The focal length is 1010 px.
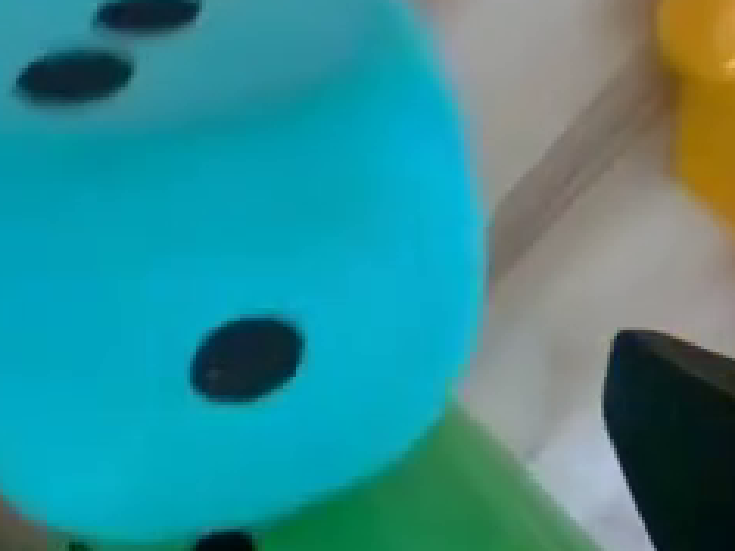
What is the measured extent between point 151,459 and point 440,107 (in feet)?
0.212

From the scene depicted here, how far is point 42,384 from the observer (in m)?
0.133

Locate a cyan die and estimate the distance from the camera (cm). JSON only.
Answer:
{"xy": [194, 228], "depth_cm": 12.8}

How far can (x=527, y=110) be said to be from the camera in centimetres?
24.9

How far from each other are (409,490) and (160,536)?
0.203ft

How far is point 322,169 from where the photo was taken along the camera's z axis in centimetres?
13.1

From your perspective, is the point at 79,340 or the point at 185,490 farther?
the point at 185,490

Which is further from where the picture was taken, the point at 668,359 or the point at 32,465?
the point at 32,465

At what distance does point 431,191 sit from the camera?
0.456ft

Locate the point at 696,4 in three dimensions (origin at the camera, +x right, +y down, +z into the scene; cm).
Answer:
(6.8, -5.8, 22.9)

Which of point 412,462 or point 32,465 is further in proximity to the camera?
point 412,462

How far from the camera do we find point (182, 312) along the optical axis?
134 mm

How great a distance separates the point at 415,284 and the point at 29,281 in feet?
0.178

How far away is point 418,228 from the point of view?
0.464 ft

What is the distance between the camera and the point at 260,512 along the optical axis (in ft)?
0.541

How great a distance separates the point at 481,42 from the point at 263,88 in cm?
10.9

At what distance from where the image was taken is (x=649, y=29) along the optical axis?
0.250m

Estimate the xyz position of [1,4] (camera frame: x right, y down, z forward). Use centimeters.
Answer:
(-5.9, -4.4, 15.4)
